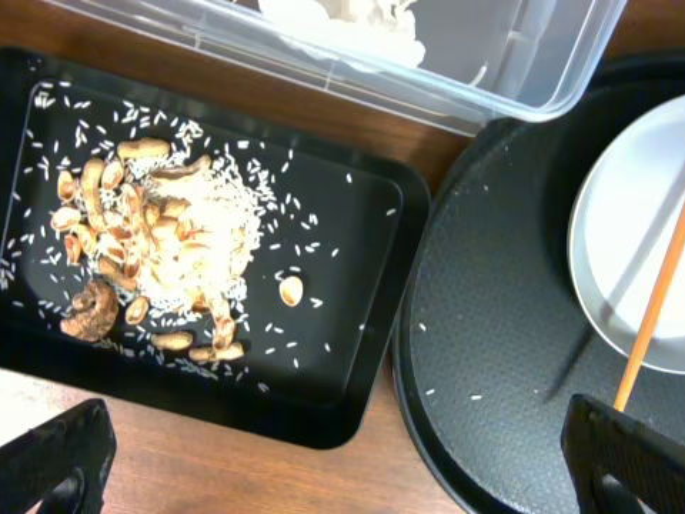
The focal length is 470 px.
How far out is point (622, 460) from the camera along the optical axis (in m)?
0.08

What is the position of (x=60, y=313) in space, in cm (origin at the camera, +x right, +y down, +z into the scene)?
(-19.3, 3.9, 31.5)

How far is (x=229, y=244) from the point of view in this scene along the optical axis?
30.8 centimetres

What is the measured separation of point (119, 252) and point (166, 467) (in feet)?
0.54

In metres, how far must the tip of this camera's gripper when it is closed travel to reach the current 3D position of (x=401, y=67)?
0.16

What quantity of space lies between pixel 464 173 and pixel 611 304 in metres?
0.14

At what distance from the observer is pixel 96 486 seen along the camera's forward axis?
0.09 m

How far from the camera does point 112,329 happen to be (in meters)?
0.32

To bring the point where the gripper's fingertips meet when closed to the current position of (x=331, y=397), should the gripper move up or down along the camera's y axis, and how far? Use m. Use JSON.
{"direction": "down", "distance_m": 0.067}

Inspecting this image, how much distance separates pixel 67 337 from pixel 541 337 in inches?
13.04

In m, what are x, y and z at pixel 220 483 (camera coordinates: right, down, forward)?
(-0.091, 0.168, 0.342)

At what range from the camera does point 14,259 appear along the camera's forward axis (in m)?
0.31

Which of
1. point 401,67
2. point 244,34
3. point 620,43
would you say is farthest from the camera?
point 620,43

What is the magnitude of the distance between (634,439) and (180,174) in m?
0.29

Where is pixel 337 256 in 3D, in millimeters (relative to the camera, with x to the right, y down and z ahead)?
(-4, -1, 316)

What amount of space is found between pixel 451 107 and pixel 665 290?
197 mm

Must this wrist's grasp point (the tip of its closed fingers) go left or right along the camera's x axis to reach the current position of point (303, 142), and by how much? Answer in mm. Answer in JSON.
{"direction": "left", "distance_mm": 24}

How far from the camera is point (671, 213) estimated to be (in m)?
0.32

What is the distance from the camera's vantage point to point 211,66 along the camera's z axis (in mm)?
297

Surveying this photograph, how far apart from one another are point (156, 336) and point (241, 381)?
67mm

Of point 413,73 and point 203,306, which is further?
point 203,306

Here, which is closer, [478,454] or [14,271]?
[14,271]

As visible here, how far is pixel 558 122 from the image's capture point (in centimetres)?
30.5

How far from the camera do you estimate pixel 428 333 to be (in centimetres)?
32.5

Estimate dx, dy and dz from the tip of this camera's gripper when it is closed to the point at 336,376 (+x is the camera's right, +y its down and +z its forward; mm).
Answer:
(-4, 51, 234)

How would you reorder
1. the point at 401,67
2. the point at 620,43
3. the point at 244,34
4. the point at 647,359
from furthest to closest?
1. the point at 647,359
2. the point at 620,43
3. the point at 244,34
4. the point at 401,67
